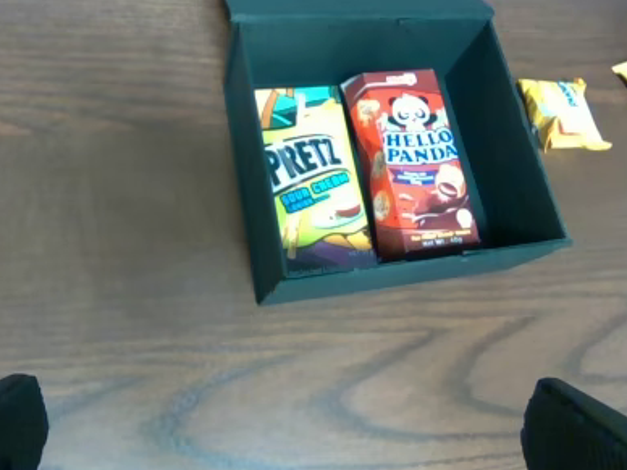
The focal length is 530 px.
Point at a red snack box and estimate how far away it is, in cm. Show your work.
Position in the image: (425, 222)
Edge pixels: (366, 171), (458, 151)
Apparent span = sqrt((458 - 366)**2 + (171 - 151)**2) = 94 px
Actual span ~ 6.9 cm
Distance = focal length * actual span / apparent span = 530 * 6.9 / 94 = 38.9 cm
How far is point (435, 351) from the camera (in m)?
0.384
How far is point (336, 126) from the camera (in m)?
0.392
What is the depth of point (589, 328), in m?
0.413
